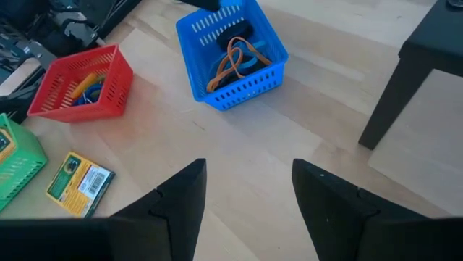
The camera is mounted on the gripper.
Which way should the camera turn, right or left, for the green tray located at (26, 160) to still be visible after whatever is at the centre of the current view has left the frame? Answer: left
If you faced the camera, which of your ears, left or right, would be nearer to the green tray located at (26, 160)? Answer: right
If the image were mirrored left to right before planning, on which side, right or left, would the box located at (81, 181) appear? Answer: right
